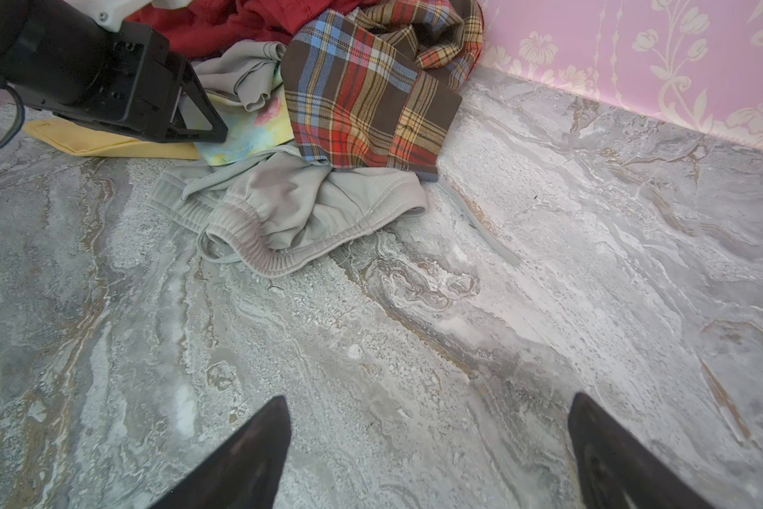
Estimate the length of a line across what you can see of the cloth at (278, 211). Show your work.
Physical size ≈ 21.2 cm
Opposite edges: (187, 228), (420, 185)
Size in pixels = √((420 − 187)² + (228 − 185)²) = 237 px
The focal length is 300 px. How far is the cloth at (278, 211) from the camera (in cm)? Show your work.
Distance from the camera = focal length × physical size / size in pixels = 300 × 21.2 / 237 = 26.8 cm
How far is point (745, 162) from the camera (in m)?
0.340
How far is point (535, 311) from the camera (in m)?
0.243
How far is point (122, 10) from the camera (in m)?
0.209
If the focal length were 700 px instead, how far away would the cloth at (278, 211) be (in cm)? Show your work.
Distance from the camera = focal length × physical size / size in pixels = 700 × 21.2 / 237 = 62.6 cm
